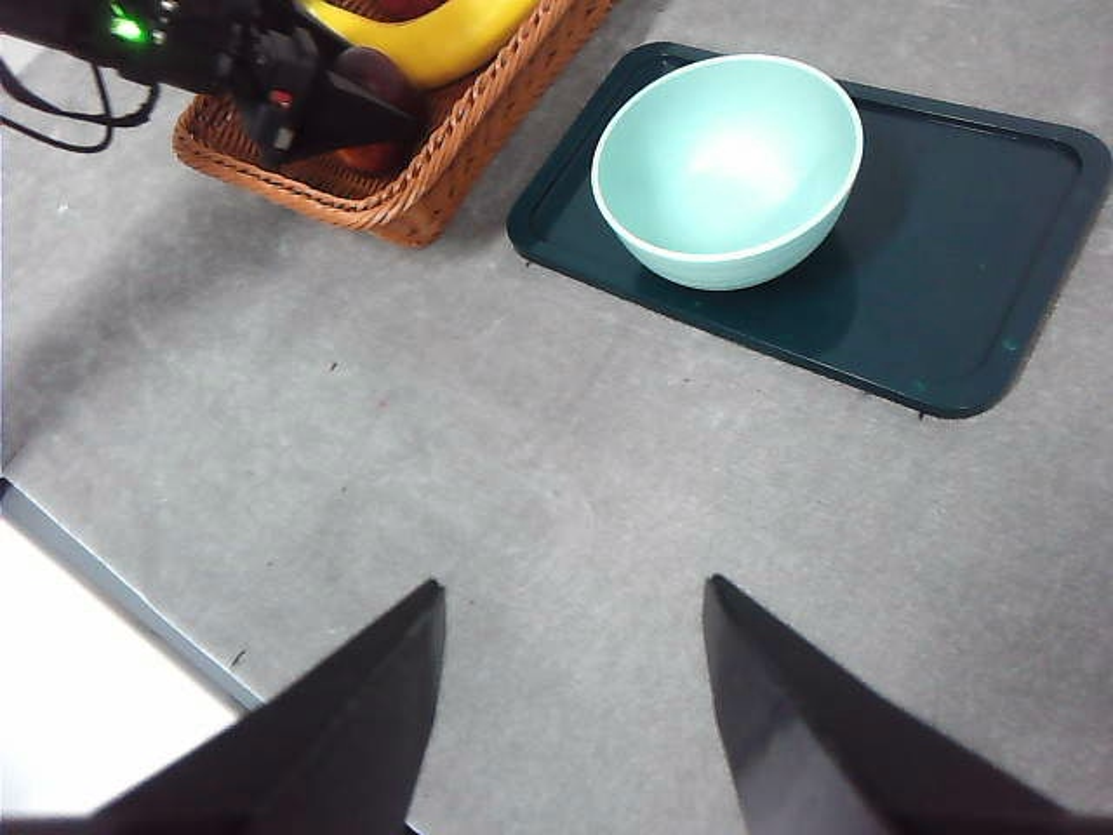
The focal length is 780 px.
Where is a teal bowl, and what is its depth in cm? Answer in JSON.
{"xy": [724, 169], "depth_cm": 40.7}
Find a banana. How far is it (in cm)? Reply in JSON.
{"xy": [449, 42], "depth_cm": 47.1}
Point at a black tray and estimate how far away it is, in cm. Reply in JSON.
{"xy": [917, 305], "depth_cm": 35.9}
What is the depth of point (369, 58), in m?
0.436
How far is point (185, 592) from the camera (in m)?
0.400
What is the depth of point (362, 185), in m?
0.489
